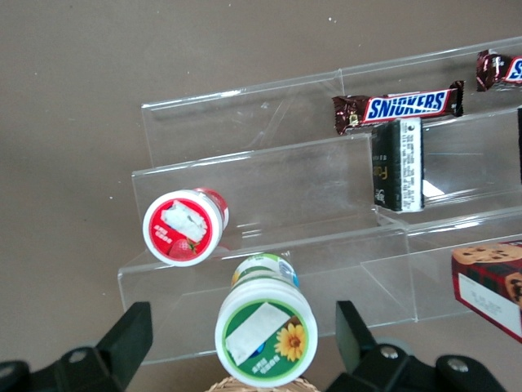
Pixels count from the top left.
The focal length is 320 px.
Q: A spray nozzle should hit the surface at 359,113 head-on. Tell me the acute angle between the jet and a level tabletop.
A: About 66 deg
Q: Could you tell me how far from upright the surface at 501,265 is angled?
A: About 1 deg
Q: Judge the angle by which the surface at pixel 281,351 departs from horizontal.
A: About 2 deg
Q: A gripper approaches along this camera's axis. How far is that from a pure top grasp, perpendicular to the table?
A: About 4 deg
